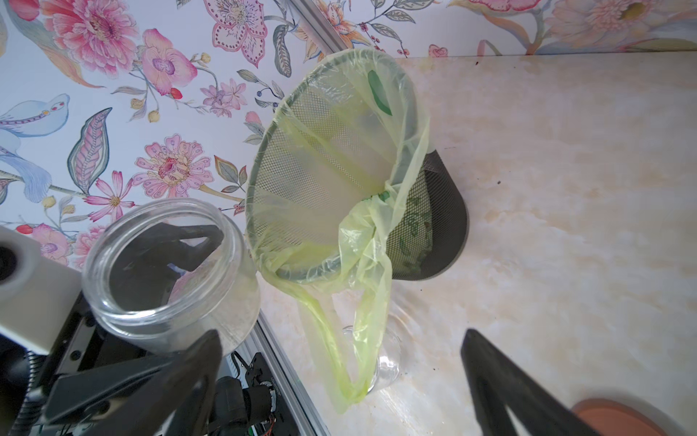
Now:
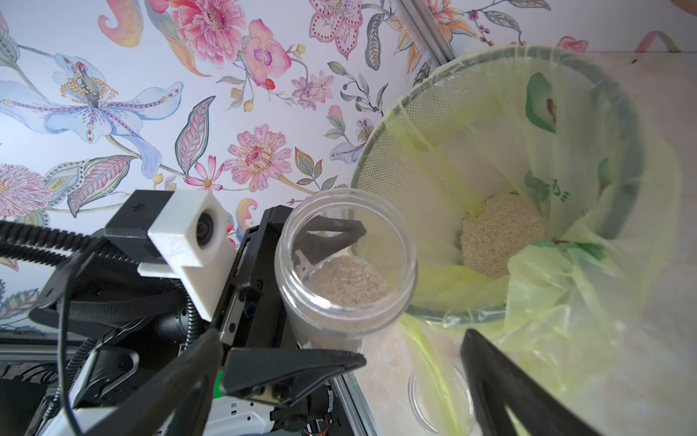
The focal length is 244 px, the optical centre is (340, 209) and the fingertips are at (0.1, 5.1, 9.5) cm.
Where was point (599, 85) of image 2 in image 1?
[396, 75]
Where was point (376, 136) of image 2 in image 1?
[270, 133]
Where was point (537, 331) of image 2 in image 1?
[363, 265]
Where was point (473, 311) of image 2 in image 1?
[324, 261]
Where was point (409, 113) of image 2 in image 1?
[295, 111]
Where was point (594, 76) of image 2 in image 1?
[393, 69]
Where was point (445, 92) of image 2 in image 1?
[319, 91]
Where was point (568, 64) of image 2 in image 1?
[381, 62]
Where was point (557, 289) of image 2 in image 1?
[369, 228]
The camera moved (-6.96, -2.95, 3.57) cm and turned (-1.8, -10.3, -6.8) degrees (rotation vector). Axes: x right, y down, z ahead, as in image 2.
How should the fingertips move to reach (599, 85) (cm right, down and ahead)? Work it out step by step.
In image 1: (396, 75)
Lens distortion: small
Without the rotation = (396, 75) rotated by (1.8, 10.3, 6.8) degrees = (464, 66)
Parallax in x = 464 - 599 = -135 px
Pixels from centre = 464 - 340 = 124 px
Depth = (focal length * move right - pixels from centre * move ahead) / parallax = (244 * (-6.96) - 124 * 3.57) / (-135) = (-1698.24 - 442.68) / (-135) = -2140.92 / (-135) = 15.9 cm
Right of the camera: about 17.0 cm
Down from the camera: about -7.5 cm
Offset = (right, down, depth) - fingertips = (17.0, -7.5, 15.9) - (0.1, 5.1, 9.5) = (16.9, -12.6, 6.4) cm
Would closing now pinch that exact spot? no
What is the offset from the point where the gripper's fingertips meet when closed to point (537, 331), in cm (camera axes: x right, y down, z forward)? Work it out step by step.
In image 1: (363, 265)
Lens distortion: small
Without the rotation = (363, 265) rotated by (1.8, 10.3, 6.8) degrees = (401, 264)
Parallax in x = 401 - 537 = -136 px
Pixels from centre = 401 - 340 = 61 px
Depth = (focal length * move right - pixels from centre * move ahead) / parallax = (244 * (-6.96) - 61 * 3.57) / (-136) = (-1698.24 - 217.77) / (-136) = -1916.01 / (-136) = 14.1 cm
Right of the camera: about 11.4 cm
Down from the camera: about 6.6 cm
Offset = (right, down, depth) - fingertips = (11.4, 6.6, 14.1) - (0.1, 5.1, 9.5) = (11.3, 1.5, 4.6) cm
Would closing now pinch that exact spot? no
